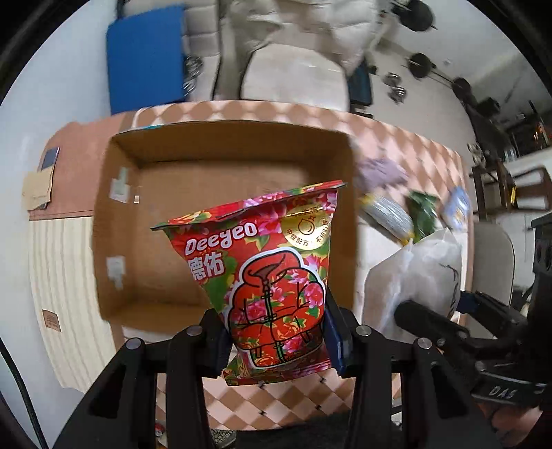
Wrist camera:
The vector from the surface at <405, 318> to the surface at <302, 182> has a length of 25 centimetres.
Seen from the camera, the surface at <300, 117> lies at a depth of 33 centimetres.
The surface at <175, 208> and the surface at <300, 117> are 26 centimetres apart.
The surface at <406, 190> has a depth from the camera of 36 centimetres.
Along the viewing axis, the surface at <302, 182> lies beyond the surface at <367, 314> by 18 centimetres.
The camera sees the surface at <175, 208> at a depth of 30 centimetres.
